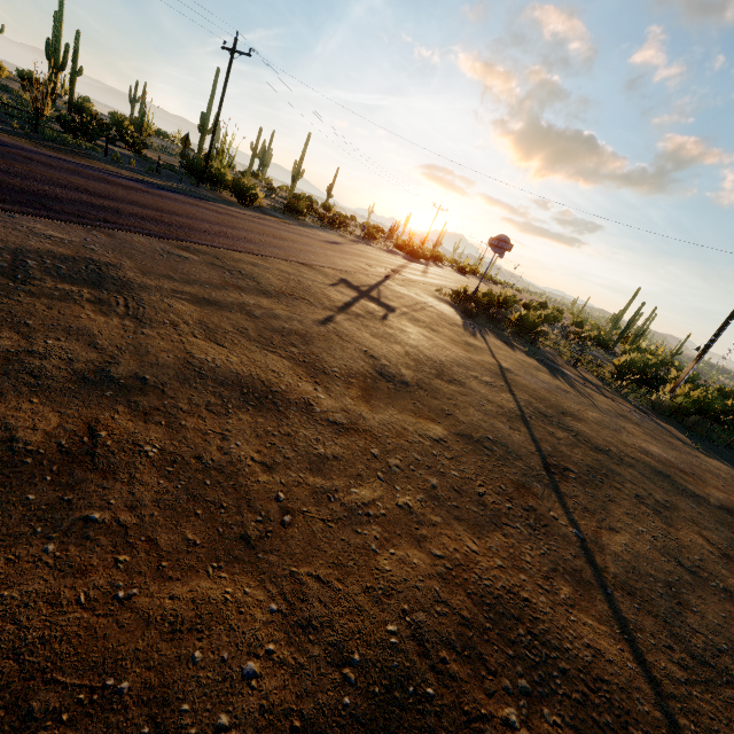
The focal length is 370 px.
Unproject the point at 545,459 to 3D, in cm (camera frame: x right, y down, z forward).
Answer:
(351, 181, 721)

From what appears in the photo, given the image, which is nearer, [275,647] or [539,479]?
[275,647]

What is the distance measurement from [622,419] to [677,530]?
754 cm

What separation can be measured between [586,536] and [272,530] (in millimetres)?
4722

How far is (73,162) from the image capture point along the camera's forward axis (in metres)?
13.2

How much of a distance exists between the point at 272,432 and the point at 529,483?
4.36 m

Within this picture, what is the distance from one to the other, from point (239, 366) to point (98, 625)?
3.46 m

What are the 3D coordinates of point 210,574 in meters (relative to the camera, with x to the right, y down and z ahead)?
(-1.16, 1.53, 2.72)

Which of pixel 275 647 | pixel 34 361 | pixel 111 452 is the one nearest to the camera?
pixel 275 647

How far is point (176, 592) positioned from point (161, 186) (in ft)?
61.6

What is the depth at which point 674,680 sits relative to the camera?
146 inches

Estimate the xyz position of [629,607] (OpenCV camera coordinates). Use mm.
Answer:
(3157, 2895, 4422)

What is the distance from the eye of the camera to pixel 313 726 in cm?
221

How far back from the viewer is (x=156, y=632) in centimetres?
226

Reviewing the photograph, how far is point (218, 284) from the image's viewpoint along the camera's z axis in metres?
7.92

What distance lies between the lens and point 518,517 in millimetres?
5141

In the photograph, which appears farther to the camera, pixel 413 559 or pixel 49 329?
pixel 49 329

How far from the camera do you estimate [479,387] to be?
375 inches

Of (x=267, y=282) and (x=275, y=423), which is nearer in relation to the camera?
(x=275, y=423)

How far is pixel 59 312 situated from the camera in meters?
4.57

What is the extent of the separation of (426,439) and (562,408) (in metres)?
6.86

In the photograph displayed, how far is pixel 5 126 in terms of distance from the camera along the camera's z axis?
14.0 m

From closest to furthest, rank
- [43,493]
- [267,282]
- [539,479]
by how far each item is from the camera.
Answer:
[43,493] < [539,479] < [267,282]
